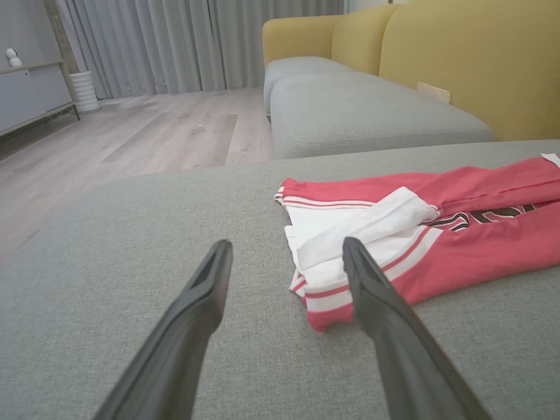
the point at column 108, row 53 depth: 3.37 m
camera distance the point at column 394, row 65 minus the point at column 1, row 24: -0.84 m
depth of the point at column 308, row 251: 0.24 m
